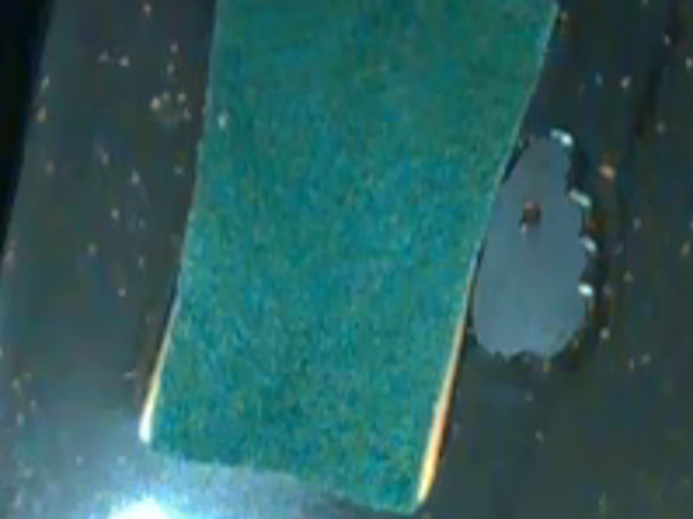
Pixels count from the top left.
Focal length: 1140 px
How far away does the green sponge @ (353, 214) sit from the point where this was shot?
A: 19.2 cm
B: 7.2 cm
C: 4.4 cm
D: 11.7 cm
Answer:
A
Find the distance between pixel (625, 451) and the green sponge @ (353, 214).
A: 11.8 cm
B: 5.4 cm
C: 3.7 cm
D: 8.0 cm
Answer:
D
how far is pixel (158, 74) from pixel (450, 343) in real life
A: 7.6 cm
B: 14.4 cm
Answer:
A
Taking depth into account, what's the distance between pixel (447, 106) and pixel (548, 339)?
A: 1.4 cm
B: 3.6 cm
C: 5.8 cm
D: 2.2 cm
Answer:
C
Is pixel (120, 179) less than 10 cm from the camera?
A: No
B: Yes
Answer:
A
